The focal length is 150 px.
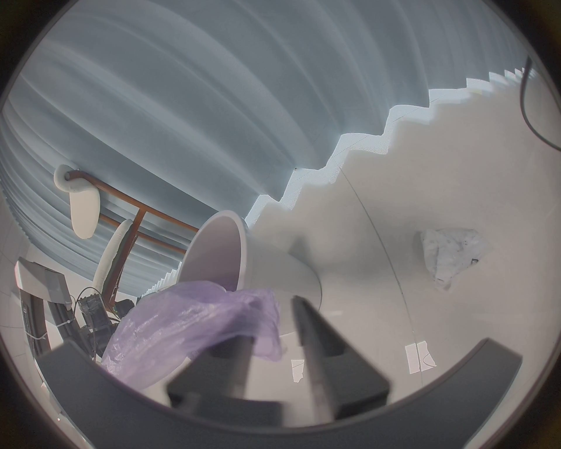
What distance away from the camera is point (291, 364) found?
0.263m

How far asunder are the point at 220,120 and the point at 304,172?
0.311m

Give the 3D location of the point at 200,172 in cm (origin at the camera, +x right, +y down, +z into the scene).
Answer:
(-26.7, -17.2, 45.7)

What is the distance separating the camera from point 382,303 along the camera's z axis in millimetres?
219

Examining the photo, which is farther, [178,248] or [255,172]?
[178,248]

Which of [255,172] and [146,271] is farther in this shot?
[146,271]

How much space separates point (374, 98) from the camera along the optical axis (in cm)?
26.3

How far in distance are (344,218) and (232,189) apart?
1.326ft

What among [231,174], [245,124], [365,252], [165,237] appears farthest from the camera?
[165,237]

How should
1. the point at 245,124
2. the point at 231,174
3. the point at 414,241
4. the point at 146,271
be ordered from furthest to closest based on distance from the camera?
1. the point at 146,271
2. the point at 231,174
3. the point at 245,124
4. the point at 414,241

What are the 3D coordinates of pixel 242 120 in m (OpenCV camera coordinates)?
(-0.100, -0.276, 0.350)

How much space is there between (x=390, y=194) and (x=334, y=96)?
297mm

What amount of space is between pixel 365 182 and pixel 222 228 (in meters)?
0.352

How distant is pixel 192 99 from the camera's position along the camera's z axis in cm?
26.0

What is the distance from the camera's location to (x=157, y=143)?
347 millimetres

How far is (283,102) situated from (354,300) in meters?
0.439

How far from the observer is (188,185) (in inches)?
17.68

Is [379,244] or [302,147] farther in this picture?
[302,147]

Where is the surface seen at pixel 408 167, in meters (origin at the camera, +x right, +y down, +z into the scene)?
(0.302, -0.134, 0.277)

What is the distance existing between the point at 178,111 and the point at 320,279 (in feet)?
1.646

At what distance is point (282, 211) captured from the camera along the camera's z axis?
507 mm

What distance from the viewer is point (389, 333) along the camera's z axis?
0.186 m

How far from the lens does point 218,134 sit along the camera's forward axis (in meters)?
0.325
